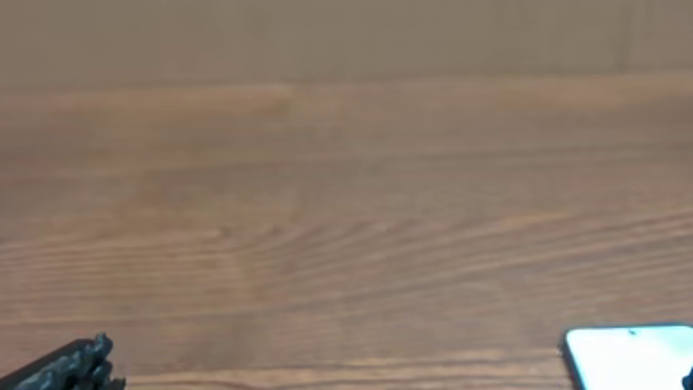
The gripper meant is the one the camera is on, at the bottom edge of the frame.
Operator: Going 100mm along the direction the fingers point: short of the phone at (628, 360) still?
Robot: yes
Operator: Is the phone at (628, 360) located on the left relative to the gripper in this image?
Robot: no
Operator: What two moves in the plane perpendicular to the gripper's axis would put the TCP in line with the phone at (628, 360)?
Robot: right 124mm, down 147mm
